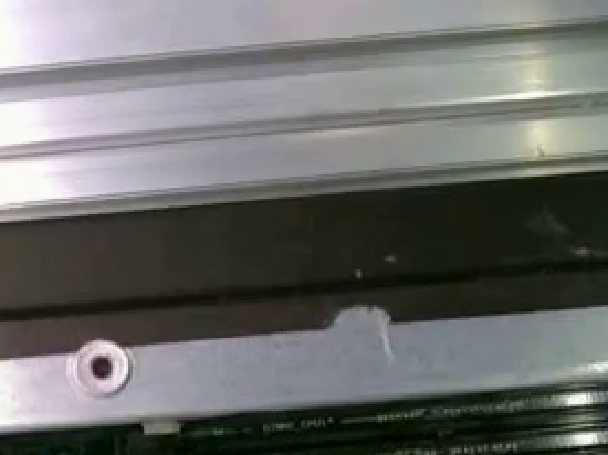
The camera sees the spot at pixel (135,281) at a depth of 0.076 metres.
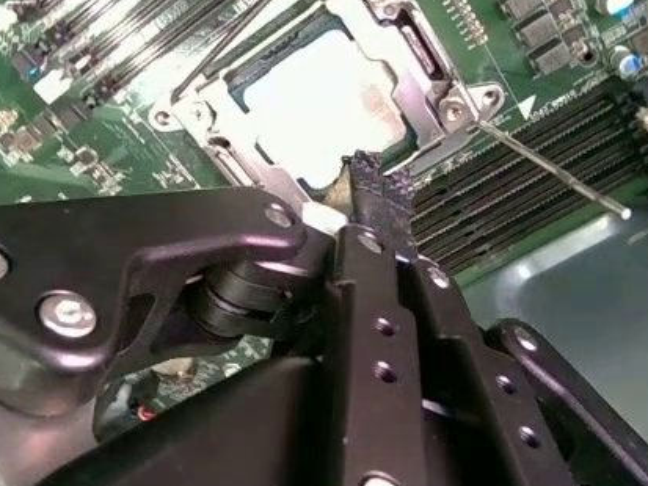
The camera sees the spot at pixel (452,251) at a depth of 0.233 metres.
